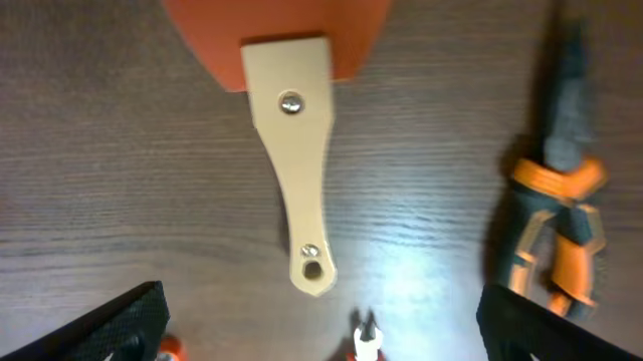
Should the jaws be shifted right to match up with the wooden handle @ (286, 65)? no
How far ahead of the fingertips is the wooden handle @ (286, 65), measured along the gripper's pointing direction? ~0.066 meters
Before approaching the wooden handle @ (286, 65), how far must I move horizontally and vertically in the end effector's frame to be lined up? left 0.013 meters and up 0.058 meters
